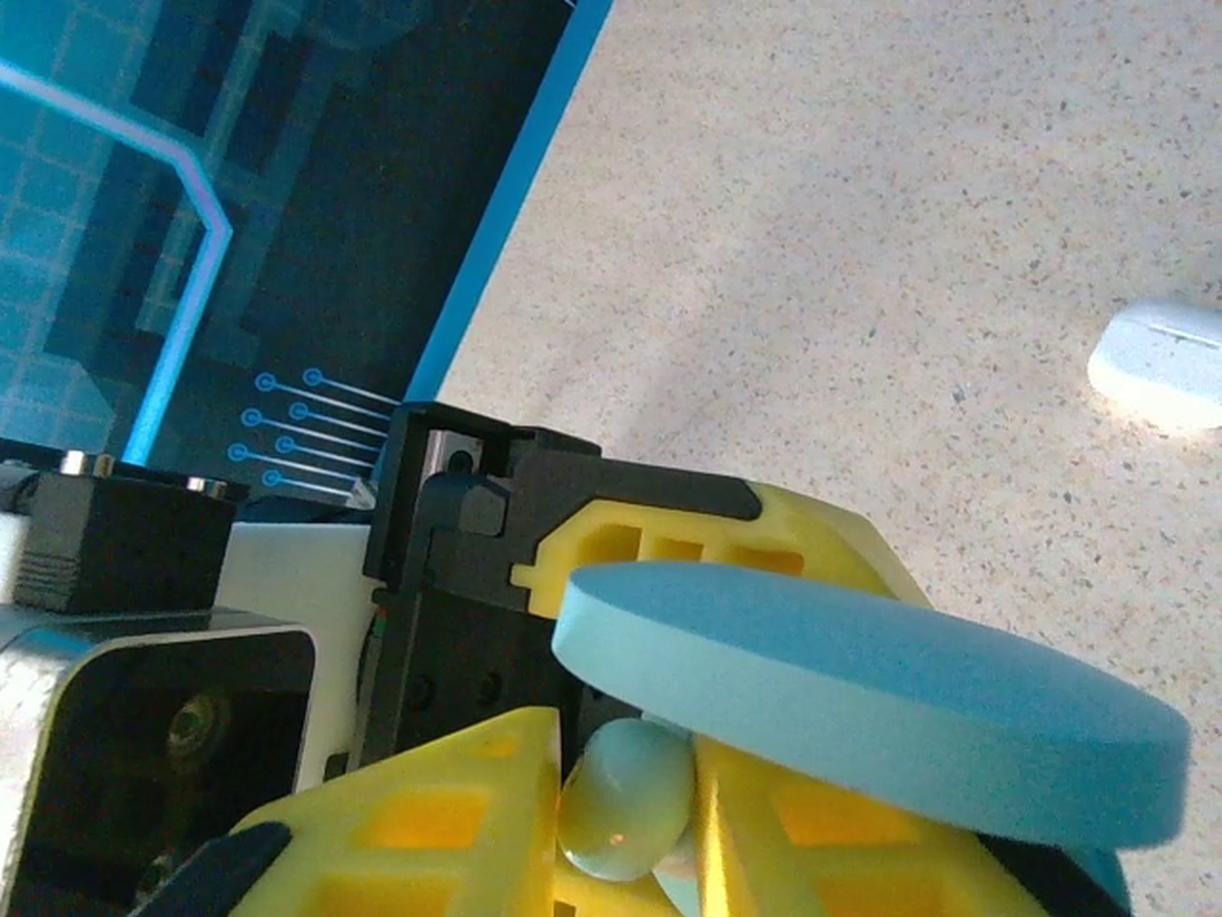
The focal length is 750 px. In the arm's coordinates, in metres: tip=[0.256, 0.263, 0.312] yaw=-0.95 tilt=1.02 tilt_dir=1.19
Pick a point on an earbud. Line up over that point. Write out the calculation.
Earbud: at (627, 803)
Going straight down, the gripper lands at: (624, 743)
Gap right in the picture ≈ 0.010 m
Gap up in the picture ≈ -0.006 m
Picture right, in the arm's axes = (cos(yaw), sin(yaw)) = (cos(-0.95), sin(-0.95)) = (0.582, -0.813)
Picture up, in the arm's axes = (-sin(yaw), cos(yaw)) = (0.813, 0.582)
Move = gap right × picture right + gap up × picture up = 0.010 × (0.582, -0.813) + (-0.006) × (0.813, 0.582) = (0.001, -0.012) m
New position = tip + move = (0.256, 0.263) + (0.001, -0.012) = (0.257, 0.251) m
Distance to move = √(0.001² + (-0.012)²) = 0.012 m
Lined up before the move (within 0.02 m)? 0.012 < 0.02, so yes
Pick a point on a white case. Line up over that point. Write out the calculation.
White case: at (1161, 363)
Going straight down, the gripper lands at: (624, 743)
Gap right in the picture ≈ 0.050 m
Gap up in the picture ≈ 0.140 m
Picture right, in the arm's axes = (cos(yaw), sin(yaw)) = (cos(-0.95), sin(-0.95)) = (0.582, -0.813)
Picture up, in the arm's axes = (-sin(yaw), cos(yaw)) = (0.813, 0.582)
Move = gap right × picture right + gap up × picture up = 0.050 × (0.582, -0.813) + 0.140 × (0.813, 0.582) = (0.143, 0.041) m
New position = tip + move = (0.256, 0.263) + (0.143, 0.041) = (0.399, 0.304) m
Distance to move = √(0.143² + 0.041²) = 0.149 m
Lined up before the move (within 0.02 m)? 0.149 ≥ 0.02, so no
